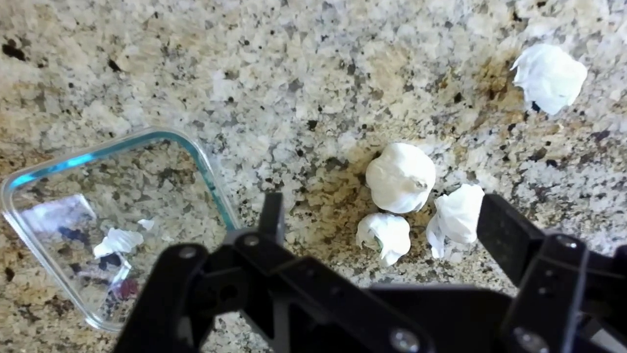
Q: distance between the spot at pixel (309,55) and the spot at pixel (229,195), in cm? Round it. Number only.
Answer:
15
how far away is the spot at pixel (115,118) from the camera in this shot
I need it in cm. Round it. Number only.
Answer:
31
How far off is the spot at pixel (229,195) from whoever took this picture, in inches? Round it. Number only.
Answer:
13
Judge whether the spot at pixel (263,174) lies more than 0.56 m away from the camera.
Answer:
No.
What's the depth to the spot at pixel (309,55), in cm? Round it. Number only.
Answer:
29
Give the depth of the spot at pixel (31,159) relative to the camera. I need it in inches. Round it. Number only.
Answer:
13
